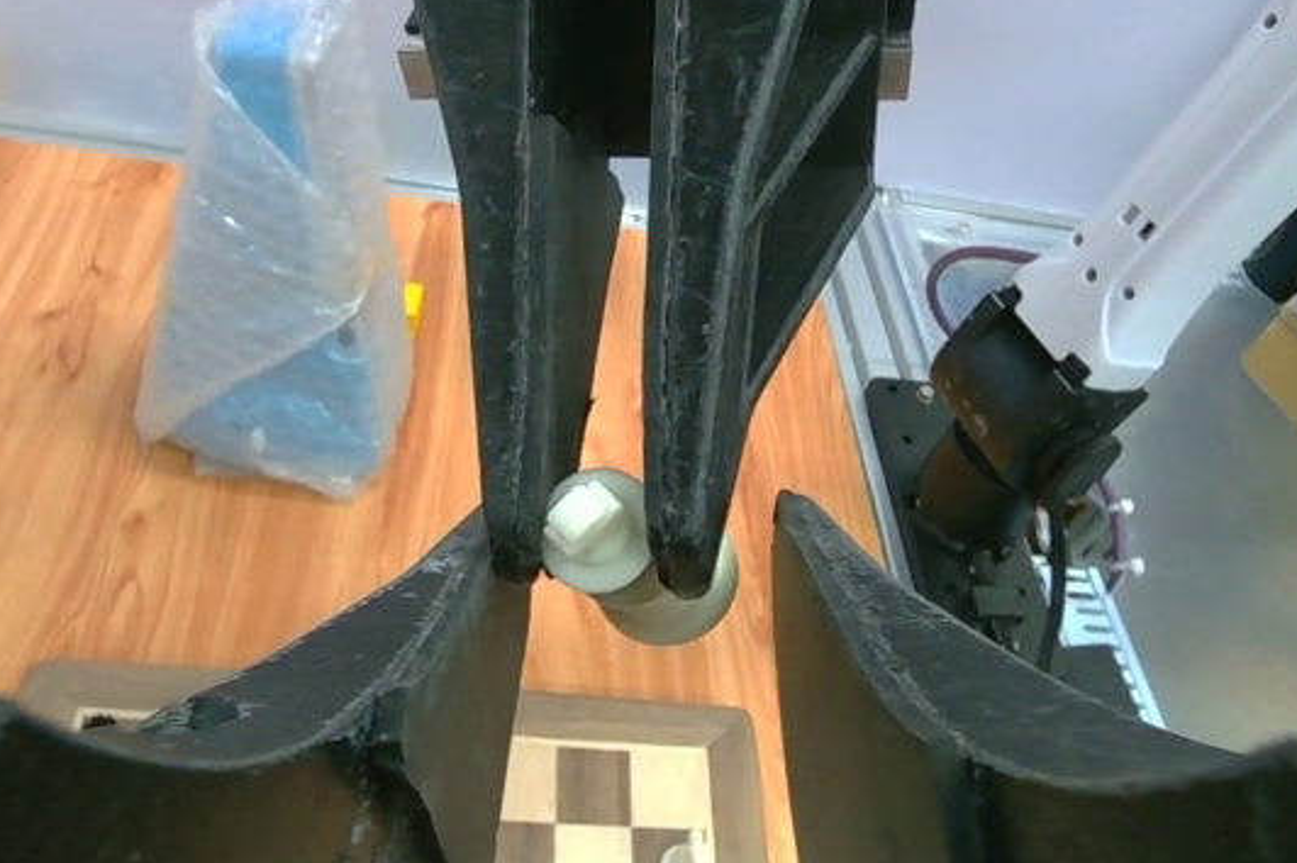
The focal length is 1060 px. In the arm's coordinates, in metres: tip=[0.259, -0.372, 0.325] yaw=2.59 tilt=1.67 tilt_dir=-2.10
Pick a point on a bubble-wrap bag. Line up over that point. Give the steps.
Bubble-wrap bag: pixel (281, 354)
Spot straight below the gripper: (652, 512)
Error right in the image ≈ -0.125 m
Error up in the image ≈ 0.237 m
Image right, in the arm's axes = (cos(yaw), sin(yaw)) = (cos(2.59), sin(2.59)) = (-0.852, 0.524)
Image up, in the arm's axes = (-sin(yaw), cos(yaw)) = (-0.524, -0.852)
Move = error right × image right + error up × image up = -0.125 × (-0.852, 0.524) + 0.237 × (-0.524, -0.852) = (-0.018, -0.267) m
Goal = tip + move = (0.259, -0.372) + (-0.018, -0.267) = (0.241, -0.639) m
Length of the move = √((-0.018)² + (-0.267)²) = 0.268 m
Lined up before the move (within 0.02 m)? 0.268 ≥ 0.02, so no
